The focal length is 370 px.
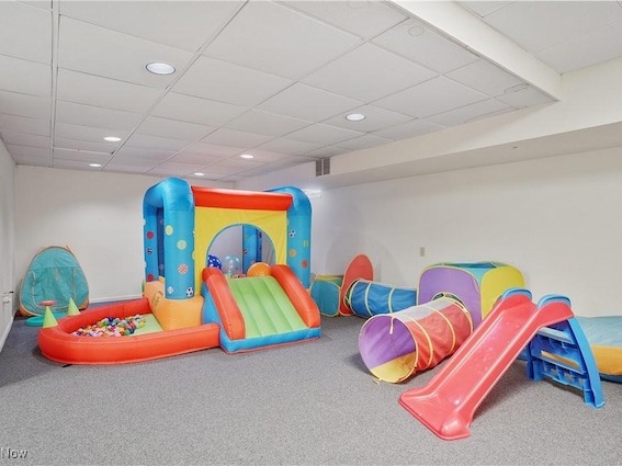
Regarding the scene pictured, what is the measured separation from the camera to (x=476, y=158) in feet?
14.1

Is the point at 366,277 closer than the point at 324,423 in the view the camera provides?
No

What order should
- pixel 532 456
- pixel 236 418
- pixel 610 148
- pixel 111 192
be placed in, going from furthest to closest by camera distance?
pixel 111 192 > pixel 610 148 > pixel 236 418 > pixel 532 456

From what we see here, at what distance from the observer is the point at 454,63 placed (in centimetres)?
261

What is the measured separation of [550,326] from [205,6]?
3.38 m

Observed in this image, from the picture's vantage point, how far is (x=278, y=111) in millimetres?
3648

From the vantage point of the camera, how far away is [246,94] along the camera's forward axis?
323 centimetres

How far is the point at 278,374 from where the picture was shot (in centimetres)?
353

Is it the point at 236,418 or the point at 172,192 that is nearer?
the point at 236,418

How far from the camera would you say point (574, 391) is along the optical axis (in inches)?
123

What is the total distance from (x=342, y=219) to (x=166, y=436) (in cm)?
485

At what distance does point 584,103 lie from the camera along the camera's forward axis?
2.98 m

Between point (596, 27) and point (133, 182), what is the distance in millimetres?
7435

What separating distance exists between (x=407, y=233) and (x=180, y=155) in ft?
12.0

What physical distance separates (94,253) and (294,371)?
17.5 feet

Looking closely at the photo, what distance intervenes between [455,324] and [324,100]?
2.56 m

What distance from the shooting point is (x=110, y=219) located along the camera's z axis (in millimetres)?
7258

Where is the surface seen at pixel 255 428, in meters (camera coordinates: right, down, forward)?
(-0.39, 1.35, 2.58)

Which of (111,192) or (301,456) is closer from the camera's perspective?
(301,456)

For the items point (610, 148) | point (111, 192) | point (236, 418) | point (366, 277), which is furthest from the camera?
point (111, 192)

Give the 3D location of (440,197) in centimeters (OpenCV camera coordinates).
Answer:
(184, -50, 525)

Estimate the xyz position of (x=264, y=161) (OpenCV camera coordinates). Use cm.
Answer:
(-76, -118, 617)

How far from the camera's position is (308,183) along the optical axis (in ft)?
21.5
